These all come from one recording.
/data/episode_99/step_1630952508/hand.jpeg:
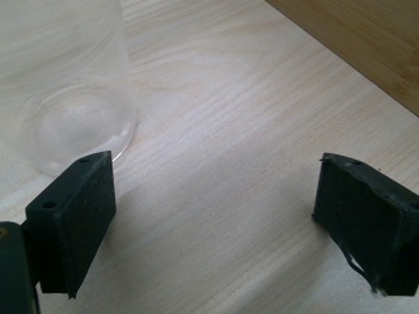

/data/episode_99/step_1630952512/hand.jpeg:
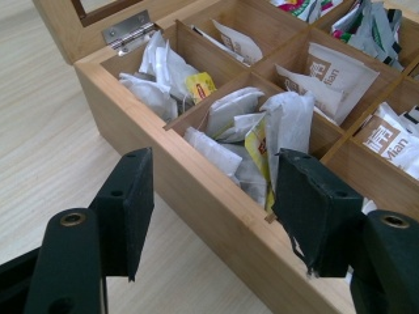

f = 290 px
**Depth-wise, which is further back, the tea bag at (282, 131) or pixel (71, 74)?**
Pixel (71, 74)

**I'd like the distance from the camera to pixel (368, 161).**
Around 16.0cm

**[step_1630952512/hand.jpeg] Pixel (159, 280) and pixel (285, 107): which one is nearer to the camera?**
Pixel (285, 107)

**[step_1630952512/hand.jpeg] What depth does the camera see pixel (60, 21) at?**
Around 16.5cm

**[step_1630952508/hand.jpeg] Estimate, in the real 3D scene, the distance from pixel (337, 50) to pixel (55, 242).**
Around 14.7cm

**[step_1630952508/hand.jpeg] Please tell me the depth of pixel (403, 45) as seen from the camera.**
Around 11.9cm

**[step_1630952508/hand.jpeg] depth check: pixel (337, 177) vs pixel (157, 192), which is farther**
Pixel (157, 192)

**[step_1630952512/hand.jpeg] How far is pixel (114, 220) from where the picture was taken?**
Around 7.0cm

